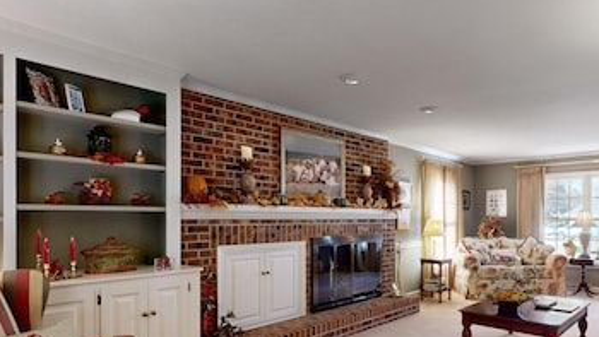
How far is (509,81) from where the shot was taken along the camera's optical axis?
3.19 metres

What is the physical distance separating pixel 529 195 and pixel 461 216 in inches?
48.2

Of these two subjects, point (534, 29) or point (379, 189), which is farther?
point (379, 189)

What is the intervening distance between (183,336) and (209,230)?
883 mm

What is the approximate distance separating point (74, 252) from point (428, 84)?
9.09 feet

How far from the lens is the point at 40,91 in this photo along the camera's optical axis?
117 inches

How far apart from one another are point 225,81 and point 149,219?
48.8 inches

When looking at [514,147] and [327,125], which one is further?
[514,147]

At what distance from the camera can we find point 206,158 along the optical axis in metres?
3.77

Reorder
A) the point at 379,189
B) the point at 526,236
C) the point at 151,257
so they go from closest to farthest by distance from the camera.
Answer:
1. the point at 151,257
2. the point at 379,189
3. the point at 526,236

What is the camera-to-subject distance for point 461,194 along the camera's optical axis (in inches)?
283

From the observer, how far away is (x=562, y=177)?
656cm

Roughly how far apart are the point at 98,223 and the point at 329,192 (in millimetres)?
2315

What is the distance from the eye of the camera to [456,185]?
278 inches

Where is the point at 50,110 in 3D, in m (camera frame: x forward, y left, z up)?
(2.91, 1.46, 0.32)

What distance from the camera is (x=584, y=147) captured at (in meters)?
5.80

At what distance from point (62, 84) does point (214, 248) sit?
156 cm

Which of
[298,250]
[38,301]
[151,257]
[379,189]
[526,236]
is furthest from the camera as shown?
[526,236]

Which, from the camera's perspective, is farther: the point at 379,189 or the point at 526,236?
the point at 526,236

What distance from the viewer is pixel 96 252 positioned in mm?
3009

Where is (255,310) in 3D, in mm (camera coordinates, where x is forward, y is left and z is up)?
(3881, 376, -1324)

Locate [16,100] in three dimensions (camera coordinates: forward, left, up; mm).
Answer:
(2836, 1602, 369)

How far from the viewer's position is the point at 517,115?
4183mm
